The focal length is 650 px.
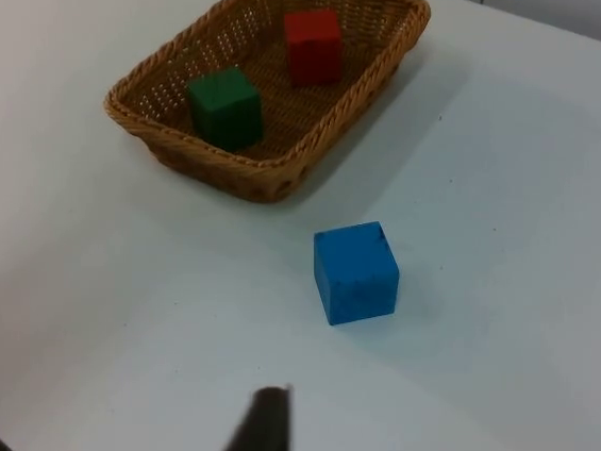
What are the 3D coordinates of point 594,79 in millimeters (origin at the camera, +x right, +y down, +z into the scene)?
(288, -143, 659)

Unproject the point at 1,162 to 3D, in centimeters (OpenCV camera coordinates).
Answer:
(-27.7, -5.9, 60.4)

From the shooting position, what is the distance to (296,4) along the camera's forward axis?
70.9cm

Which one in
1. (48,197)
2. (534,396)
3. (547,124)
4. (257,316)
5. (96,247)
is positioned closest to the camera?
(534,396)

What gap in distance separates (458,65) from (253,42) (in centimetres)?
21.3

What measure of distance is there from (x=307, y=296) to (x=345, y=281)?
0.062 metres

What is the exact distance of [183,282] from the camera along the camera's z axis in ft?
1.635

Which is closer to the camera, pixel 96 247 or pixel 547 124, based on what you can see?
pixel 96 247

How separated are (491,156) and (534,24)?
9.02 inches

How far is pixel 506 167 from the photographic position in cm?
57.5

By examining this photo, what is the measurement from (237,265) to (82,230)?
13.9cm

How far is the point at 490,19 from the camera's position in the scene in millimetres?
741

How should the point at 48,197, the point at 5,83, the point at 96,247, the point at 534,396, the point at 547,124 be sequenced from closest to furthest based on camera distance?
the point at 534,396 → the point at 96,247 → the point at 48,197 → the point at 547,124 → the point at 5,83

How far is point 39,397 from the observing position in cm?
43.4

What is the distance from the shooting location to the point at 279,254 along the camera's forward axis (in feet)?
1.689

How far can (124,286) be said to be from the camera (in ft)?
1.633

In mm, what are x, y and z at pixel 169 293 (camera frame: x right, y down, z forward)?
(-100, 52, 492)

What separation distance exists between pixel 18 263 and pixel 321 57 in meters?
0.329

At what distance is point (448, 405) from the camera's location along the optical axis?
42.1cm

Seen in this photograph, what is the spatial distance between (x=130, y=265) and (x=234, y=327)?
107mm

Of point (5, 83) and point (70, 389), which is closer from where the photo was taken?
point (70, 389)

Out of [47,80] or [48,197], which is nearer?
[48,197]

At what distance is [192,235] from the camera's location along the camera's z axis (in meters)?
0.532
